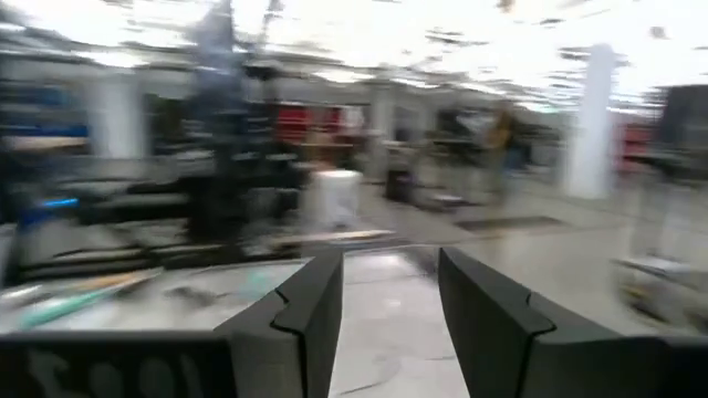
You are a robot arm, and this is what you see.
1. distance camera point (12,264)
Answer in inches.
Around 26.0 in.
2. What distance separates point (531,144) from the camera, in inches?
Close to 157.1 in.
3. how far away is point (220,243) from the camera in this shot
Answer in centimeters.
The camera is 73.7 cm from point (220,243).
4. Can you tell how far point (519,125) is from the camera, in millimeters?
Estimated at 3971 mm.
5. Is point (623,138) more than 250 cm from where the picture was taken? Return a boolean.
True
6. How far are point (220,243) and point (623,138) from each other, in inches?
Somewhere around 169.0 in.
